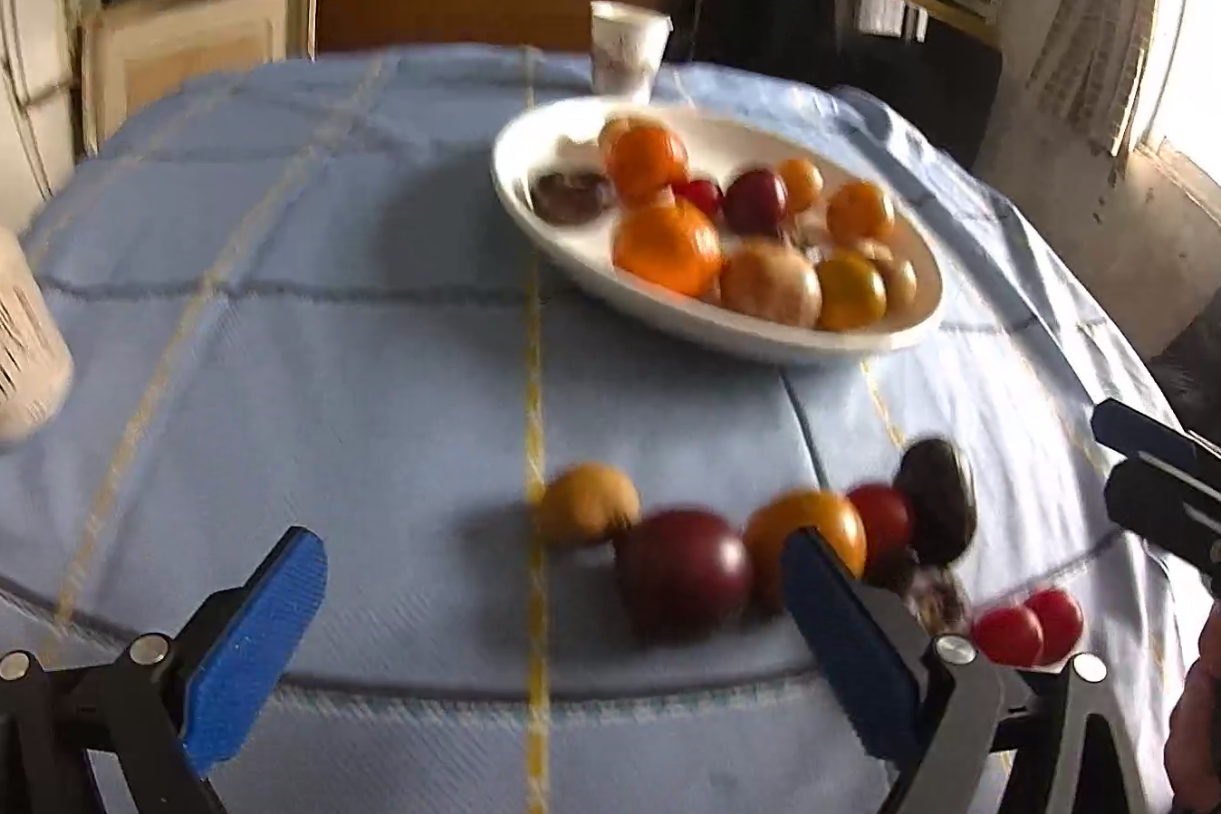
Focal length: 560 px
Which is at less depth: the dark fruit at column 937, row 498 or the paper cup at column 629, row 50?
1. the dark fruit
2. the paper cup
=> 1. the dark fruit
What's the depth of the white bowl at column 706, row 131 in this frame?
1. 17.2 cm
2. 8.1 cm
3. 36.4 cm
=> 3. 36.4 cm
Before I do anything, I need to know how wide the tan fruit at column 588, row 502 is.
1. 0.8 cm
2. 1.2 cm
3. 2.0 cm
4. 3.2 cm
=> 4. 3.2 cm
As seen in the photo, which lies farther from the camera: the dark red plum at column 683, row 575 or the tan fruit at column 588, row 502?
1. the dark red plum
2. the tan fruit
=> 2. the tan fruit
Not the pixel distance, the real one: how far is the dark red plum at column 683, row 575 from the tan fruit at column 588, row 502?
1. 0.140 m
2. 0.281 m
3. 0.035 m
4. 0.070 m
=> 3. 0.035 m
